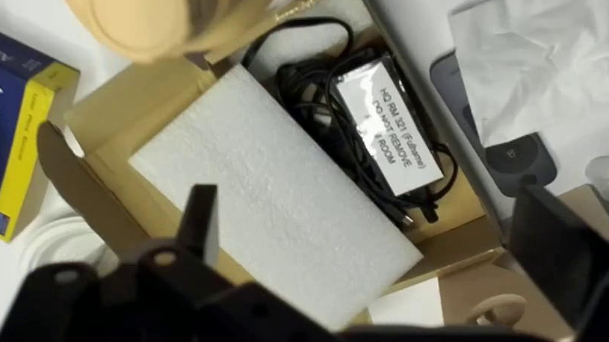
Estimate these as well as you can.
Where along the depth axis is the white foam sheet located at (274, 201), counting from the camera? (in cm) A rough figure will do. 44 cm
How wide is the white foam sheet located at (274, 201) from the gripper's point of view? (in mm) 112 mm
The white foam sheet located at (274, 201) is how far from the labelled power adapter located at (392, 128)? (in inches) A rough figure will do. 4 in
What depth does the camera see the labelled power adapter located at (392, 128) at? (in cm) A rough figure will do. 40 cm
